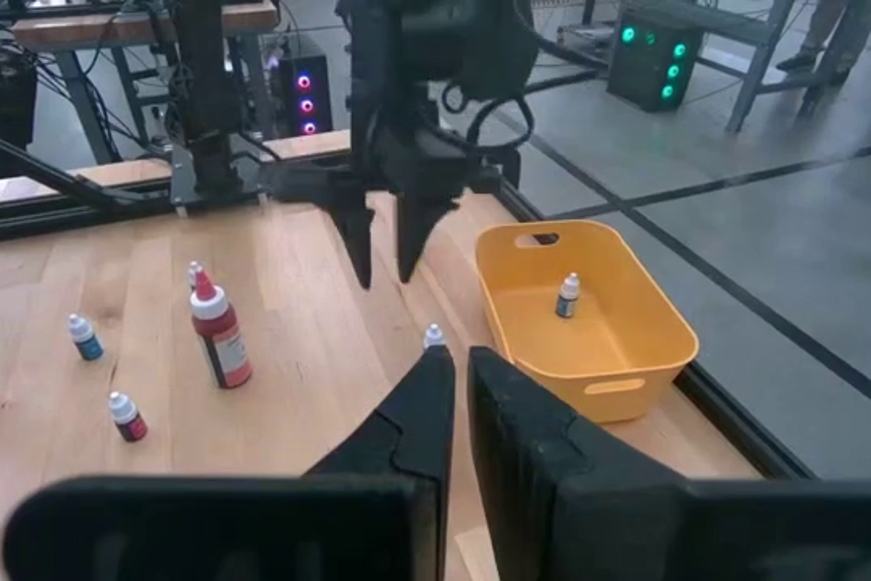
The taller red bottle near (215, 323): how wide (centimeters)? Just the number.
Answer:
3.1
